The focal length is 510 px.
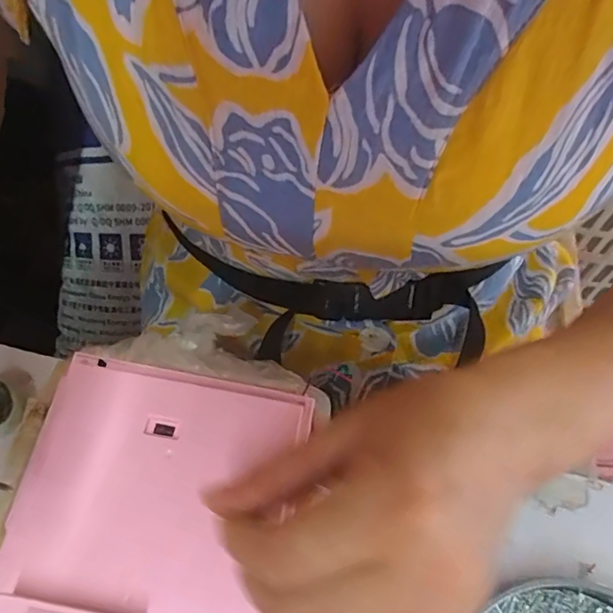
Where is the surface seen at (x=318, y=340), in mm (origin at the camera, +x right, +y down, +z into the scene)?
(8, 28, 381)

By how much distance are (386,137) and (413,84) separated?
0.019 metres

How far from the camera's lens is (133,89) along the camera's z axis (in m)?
0.216

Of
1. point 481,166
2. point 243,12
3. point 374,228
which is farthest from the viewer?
point 374,228

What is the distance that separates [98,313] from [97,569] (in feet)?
2.463

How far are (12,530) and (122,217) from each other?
71.3cm

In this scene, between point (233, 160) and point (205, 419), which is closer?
point (233, 160)

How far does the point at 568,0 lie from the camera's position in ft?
0.590

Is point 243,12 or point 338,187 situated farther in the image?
point 338,187

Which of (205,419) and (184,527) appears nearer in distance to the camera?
(184,527)

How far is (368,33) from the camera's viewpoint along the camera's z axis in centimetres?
21.2

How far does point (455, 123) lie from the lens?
203 millimetres

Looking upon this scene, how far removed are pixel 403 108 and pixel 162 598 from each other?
0.703ft

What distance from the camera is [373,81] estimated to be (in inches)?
7.68

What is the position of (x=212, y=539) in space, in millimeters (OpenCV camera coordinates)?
(-42, 104, 212)

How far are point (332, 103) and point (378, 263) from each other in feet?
0.278

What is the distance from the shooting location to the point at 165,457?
0.230 m

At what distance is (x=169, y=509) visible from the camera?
218mm

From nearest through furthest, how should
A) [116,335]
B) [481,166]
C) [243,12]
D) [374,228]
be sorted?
[243,12] → [481,166] → [374,228] → [116,335]

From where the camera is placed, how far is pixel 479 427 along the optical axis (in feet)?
0.547

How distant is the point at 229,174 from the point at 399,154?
0.069 m

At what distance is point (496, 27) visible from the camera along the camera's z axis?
0.184 metres

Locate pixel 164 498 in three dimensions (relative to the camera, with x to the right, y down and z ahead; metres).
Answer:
(-0.066, 0.089, 0.220)
